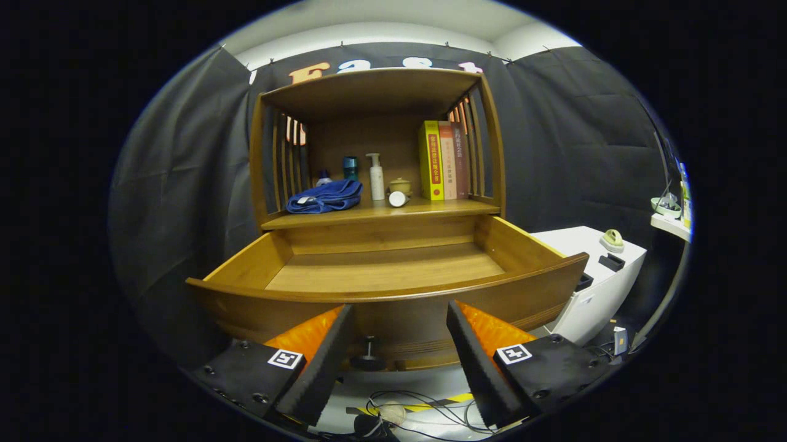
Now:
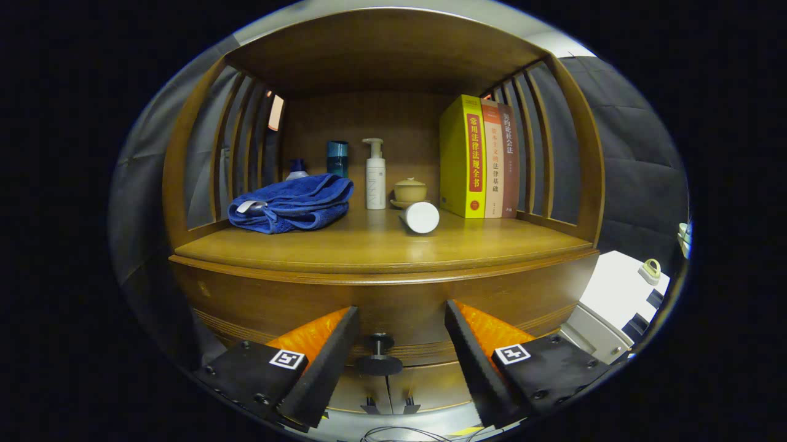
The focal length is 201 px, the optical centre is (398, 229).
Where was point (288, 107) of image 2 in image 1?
[310, 131]
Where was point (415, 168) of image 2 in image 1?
[403, 170]
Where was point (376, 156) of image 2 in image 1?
[376, 165]
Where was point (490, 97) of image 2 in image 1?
[452, 113]
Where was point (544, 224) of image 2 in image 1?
[480, 200]
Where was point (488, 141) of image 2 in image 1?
[443, 151]
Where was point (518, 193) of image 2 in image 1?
[467, 182]
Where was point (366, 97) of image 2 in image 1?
[364, 122]
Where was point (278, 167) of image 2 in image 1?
[309, 175]
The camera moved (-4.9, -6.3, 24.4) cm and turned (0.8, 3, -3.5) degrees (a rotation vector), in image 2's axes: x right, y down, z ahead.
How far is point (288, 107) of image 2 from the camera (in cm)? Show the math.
In image 1: (310, 131)
Lens distortion: too large to triangulate
Estimated depth ≈ 41.8 cm
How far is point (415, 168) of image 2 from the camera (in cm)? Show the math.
In image 1: (403, 170)
Lens distortion: too large to triangulate
Estimated depth ≈ 49.7 cm
